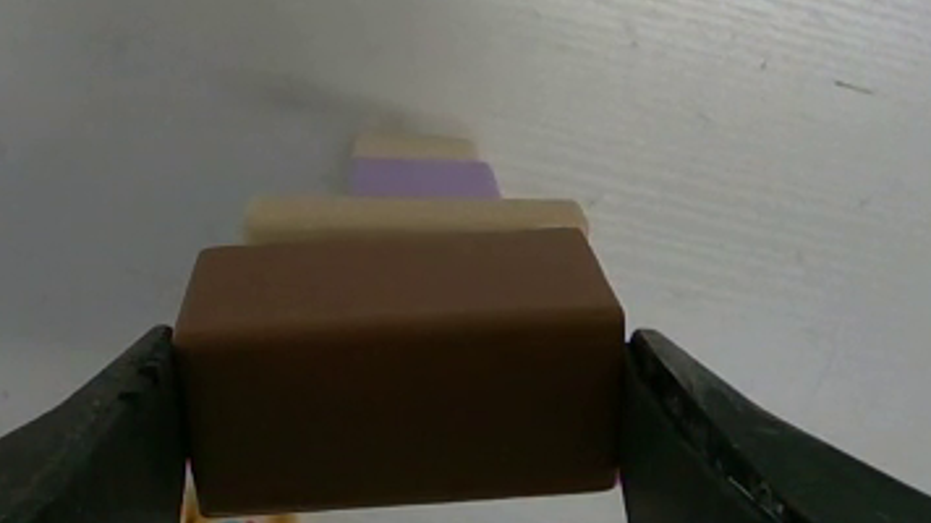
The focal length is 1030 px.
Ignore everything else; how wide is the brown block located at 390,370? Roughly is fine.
37 mm.
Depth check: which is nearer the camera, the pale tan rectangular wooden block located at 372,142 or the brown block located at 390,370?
The brown block.
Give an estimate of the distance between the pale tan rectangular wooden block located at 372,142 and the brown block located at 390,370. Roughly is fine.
115 mm.
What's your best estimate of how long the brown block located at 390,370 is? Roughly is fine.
57 mm.
